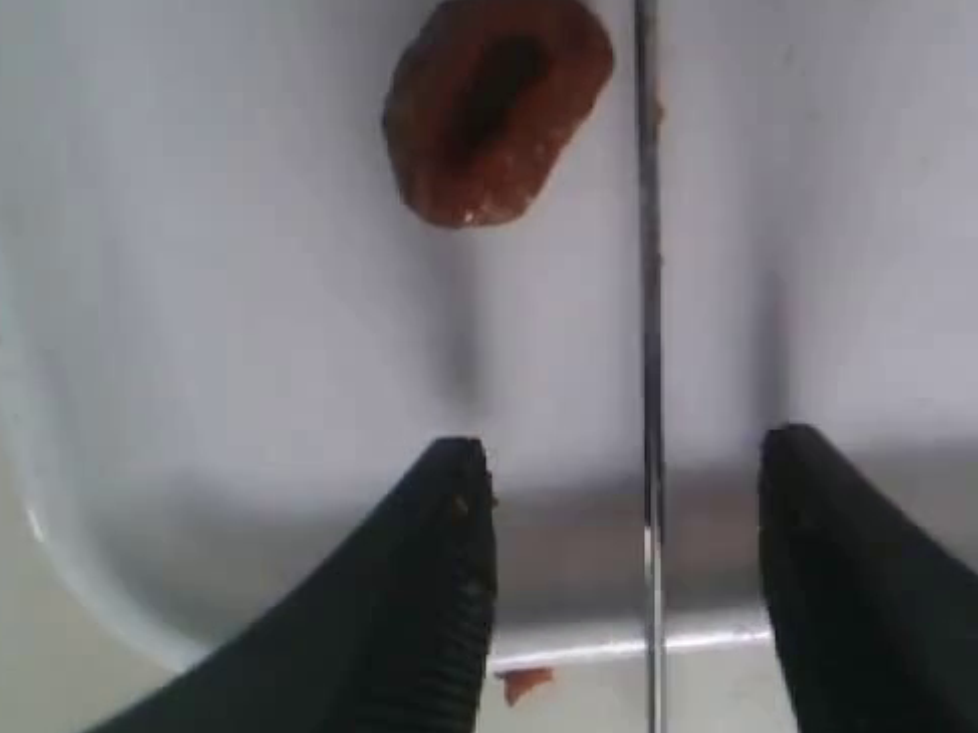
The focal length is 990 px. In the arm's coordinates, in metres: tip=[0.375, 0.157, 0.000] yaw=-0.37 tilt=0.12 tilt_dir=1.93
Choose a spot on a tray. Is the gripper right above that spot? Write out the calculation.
Tray: at (958, 9)
Where the gripper would land: (626, 465)
Offset right in the image ≈ 0.037 m
Offset up in the image ≈ 0.059 m
Image right, in the arm's axes = (cos(yaw), sin(yaw)) = (cos(-0.37), sin(-0.37)) = (0.932, -0.362)
Image up, in the arm's axes = (-sin(yaw), cos(yaw)) = (0.362, 0.932)
Move = offset right × image right + offset up × image up = 0.037 × (0.932, -0.362) + 0.059 × (0.362, 0.932) = (0.056, 0.042) m
New position = tip + move = (0.375, 0.157) + (0.056, 0.042) = (0.431, 0.199) m
Length of the move = √(0.056² + 0.042²) = 0.070 m
Lined up (within 0.02 m)? 0.070 ≥ 0.02, so no
